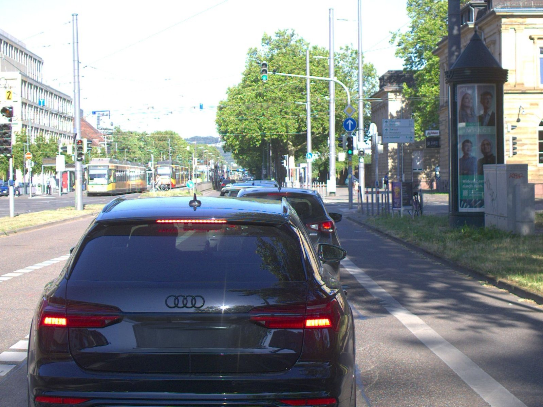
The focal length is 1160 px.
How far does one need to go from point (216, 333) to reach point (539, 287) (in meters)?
10.7

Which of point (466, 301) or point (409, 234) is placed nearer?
point (466, 301)

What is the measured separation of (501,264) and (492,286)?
2.15m

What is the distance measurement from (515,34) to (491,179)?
35625mm

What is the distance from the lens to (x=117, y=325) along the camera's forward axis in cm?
591

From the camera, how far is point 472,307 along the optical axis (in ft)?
48.0

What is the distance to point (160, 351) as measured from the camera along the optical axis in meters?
5.93

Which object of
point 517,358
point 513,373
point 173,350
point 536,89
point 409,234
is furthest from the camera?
point 536,89

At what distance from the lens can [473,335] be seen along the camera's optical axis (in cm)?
1194

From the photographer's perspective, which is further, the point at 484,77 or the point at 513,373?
the point at 484,77

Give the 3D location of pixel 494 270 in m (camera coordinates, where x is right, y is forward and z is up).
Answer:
(3.62, 18.93, -1.08)

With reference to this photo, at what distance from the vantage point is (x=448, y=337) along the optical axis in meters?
11.7

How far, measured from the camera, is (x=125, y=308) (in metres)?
5.92

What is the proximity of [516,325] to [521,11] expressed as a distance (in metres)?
53.8

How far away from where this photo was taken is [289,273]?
603 centimetres

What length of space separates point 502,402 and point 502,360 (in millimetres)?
1955

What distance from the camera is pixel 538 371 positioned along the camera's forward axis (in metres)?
9.60

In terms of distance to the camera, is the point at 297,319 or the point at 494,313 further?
the point at 494,313

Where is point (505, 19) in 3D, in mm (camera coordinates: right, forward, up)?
(13222, 66055, 10364)

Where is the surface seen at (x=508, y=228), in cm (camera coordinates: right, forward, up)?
(563, 2778, -59)

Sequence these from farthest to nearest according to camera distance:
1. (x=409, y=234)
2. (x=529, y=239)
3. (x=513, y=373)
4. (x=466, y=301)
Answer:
(x=409, y=234), (x=529, y=239), (x=466, y=301), (x=513, y=373)

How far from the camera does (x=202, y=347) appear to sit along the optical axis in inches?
235

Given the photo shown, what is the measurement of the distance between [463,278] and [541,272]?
158 centimetres
